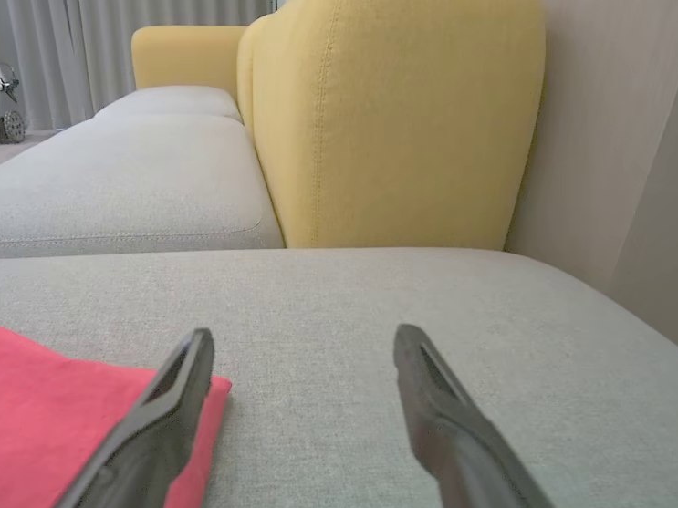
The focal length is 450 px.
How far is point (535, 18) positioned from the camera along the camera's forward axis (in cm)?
56.7

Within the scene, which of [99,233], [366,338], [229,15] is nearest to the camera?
[366,338]

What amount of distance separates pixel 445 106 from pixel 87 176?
0.56 m

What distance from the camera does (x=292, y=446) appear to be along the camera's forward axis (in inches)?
8.72

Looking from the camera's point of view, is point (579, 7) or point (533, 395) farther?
point (579, 7)

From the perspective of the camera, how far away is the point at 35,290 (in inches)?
13.67

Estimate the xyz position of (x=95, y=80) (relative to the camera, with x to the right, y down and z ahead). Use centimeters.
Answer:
(-181.9, -129.7, 334.2)

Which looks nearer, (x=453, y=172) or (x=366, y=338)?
(x=366, y=338)

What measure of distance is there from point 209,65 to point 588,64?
2516 mm

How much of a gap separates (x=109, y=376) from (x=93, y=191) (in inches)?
22.22

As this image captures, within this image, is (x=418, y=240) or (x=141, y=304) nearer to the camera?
(x=141, y=304)

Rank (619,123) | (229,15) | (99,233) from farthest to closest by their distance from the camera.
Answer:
(229,15)
(99,233)
(619,123)

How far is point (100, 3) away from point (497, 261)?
3694 mm

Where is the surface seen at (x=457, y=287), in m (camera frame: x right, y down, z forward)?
(0.105, 0.031, 0.411)

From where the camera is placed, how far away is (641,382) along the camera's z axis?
0.31 metres

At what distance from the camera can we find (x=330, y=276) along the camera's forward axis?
1.350ft

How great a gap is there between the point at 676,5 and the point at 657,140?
0.400 feet

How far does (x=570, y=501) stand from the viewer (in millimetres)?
212

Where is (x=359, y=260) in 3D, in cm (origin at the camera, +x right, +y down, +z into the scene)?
(1.9, 0.7, 45.7)

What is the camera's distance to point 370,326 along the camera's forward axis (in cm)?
33.3

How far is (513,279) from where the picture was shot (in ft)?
1.48

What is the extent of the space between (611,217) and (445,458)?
543 millimetres

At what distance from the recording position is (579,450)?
24.2cm
